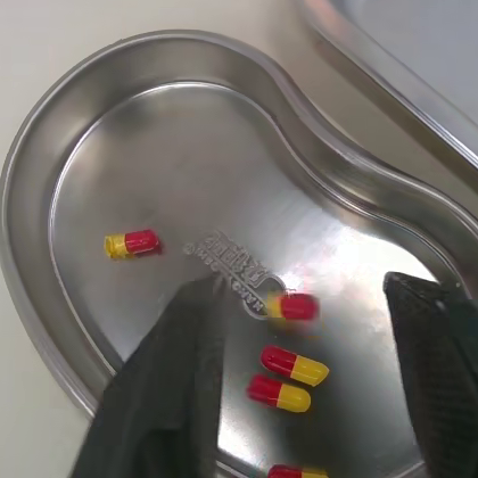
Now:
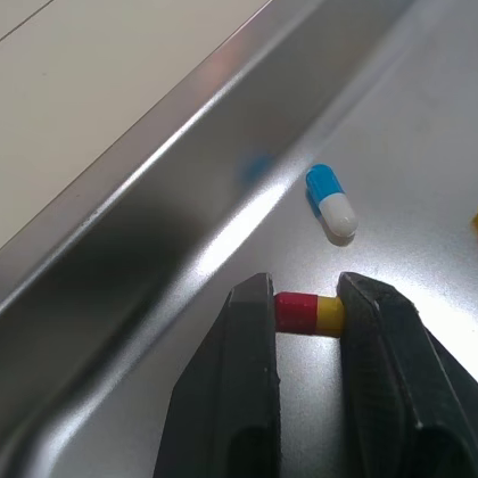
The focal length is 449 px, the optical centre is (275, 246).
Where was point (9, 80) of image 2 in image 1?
out of view
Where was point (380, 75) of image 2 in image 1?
out of view
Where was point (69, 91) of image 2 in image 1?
out of view
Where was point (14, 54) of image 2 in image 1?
out of view
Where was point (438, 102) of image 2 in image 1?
out of view
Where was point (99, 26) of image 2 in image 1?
out of view
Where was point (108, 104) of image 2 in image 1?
out of view
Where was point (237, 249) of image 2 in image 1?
out of view
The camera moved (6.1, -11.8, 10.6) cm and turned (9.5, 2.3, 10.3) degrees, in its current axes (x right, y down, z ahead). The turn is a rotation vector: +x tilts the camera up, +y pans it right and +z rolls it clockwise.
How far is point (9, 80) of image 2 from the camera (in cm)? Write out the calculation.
Same point in image 1: out of view, so can't triangulate
Estimated depth ≈ 15.4 cm
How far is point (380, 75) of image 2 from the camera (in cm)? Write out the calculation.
Same point in image 1: out of view, so can't triangulate
Estimated depth ≈ 13.9 cm
